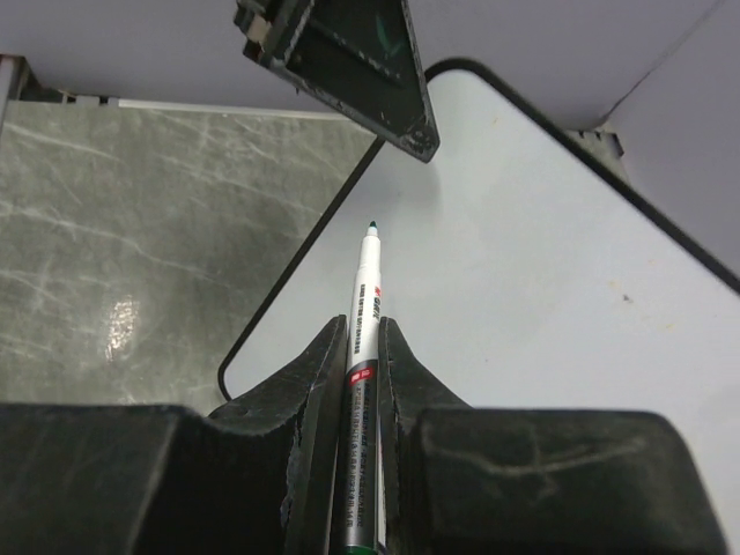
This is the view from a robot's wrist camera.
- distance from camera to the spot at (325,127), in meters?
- ~0.515 m
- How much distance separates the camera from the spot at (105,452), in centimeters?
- ~3.2 cm
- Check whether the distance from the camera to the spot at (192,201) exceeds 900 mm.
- No
